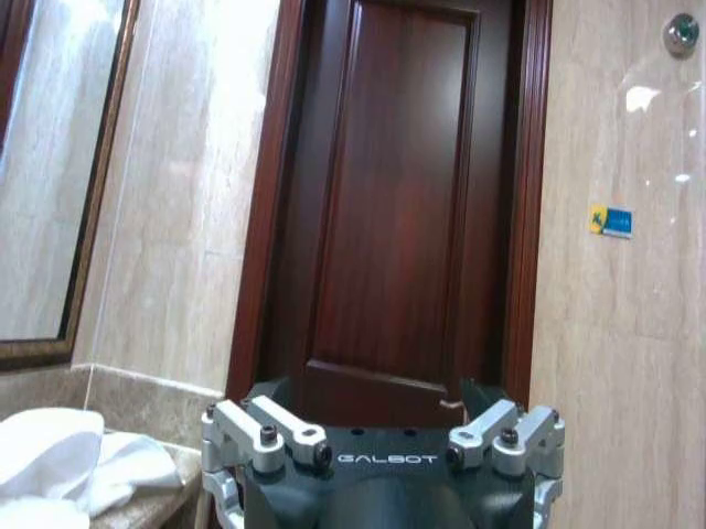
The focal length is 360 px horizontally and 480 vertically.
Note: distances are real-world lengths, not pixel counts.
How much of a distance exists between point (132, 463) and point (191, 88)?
2.622ft

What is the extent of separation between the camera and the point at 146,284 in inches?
39.67

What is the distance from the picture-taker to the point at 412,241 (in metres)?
1.129

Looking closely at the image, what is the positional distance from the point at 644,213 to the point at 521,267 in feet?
1.310

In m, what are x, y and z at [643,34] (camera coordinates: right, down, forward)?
(0.878, -0.553, 1.109)

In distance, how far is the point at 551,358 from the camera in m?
0.997

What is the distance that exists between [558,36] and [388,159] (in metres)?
0.590

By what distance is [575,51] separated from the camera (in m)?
1.097

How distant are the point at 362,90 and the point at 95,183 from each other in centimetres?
78.7

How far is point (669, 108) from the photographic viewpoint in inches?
42.67

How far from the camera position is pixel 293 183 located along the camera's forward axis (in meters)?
1.138

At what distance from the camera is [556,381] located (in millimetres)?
991

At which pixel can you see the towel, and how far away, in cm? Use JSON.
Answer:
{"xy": [66, 468], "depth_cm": 58.5}

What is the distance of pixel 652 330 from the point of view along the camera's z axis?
101.0cm

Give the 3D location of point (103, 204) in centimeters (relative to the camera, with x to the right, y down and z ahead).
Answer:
(-73.3, -14.5, 101.2)

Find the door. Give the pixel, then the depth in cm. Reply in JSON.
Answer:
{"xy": [397, 209], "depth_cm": 113.8}
